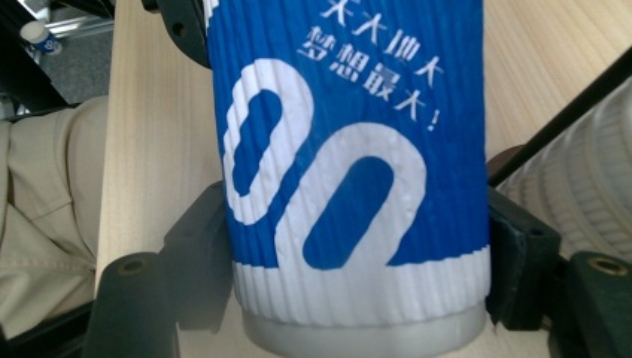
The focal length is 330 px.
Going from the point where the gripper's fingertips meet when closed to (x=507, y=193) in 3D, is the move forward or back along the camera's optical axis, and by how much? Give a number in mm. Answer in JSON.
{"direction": "forward", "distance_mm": 48}

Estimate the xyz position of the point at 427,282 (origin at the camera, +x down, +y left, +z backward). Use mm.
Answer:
(20, -22, -62)

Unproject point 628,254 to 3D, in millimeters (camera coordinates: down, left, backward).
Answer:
(24, -100, -103)

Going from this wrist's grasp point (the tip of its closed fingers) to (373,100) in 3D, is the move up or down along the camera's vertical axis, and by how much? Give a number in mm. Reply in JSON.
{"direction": "up", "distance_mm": 20}

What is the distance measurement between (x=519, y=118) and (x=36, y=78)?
1.748 ft

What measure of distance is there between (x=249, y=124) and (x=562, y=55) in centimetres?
26.7

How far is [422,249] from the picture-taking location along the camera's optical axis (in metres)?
0.062

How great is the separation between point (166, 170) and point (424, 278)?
0.195 m

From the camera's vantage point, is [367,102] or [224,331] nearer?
[367,102]

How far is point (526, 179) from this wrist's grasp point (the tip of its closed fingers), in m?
0.093

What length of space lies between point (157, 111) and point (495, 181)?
0.740ft

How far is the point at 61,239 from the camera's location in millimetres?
289

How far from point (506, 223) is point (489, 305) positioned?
21 millimetres

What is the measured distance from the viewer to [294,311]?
0.071 m

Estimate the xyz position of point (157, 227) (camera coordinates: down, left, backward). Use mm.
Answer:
(30, 98, -199)

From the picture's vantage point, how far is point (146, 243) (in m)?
0.195

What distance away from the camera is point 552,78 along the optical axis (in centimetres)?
22.5

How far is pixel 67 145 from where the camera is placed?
0.961 ft

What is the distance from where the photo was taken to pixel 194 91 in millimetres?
240

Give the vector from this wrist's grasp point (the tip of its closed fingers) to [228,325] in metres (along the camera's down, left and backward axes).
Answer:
(0.074, 0.056, -0.063)

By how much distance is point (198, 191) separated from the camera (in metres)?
0.208

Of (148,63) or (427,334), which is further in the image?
(148,63)

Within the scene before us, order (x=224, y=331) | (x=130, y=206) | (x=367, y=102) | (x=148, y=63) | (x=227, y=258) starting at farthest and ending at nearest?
(x=148, y=63) → (x=130, y=206) → (x=224, y=331) → (x=227, y=258) → (x=367, y=102)

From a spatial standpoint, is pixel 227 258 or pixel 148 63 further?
pixel 148 63

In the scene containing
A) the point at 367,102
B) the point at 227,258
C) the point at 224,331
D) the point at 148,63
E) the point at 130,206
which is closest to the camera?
the point at 367,102

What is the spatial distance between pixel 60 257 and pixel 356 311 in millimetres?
324

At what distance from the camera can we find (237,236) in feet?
0.226
